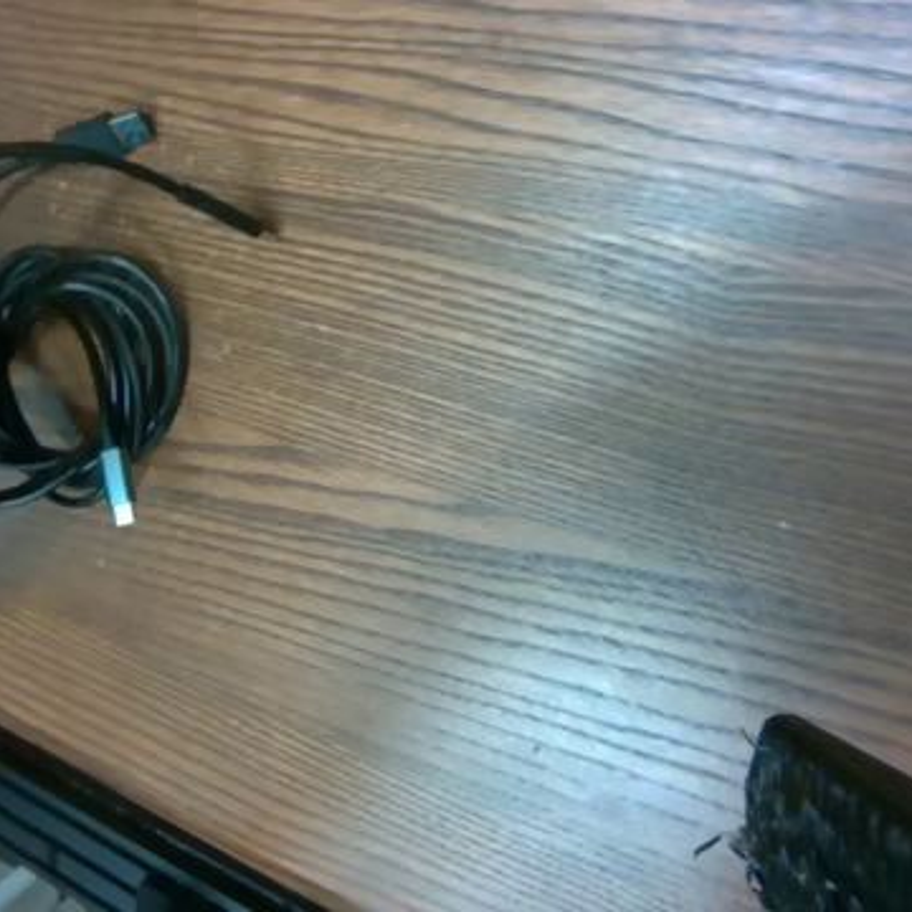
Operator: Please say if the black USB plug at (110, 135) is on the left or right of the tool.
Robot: left
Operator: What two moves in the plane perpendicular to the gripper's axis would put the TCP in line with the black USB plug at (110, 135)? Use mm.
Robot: left by 92 and up by 52
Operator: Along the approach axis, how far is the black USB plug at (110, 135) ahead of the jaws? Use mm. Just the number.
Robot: 255
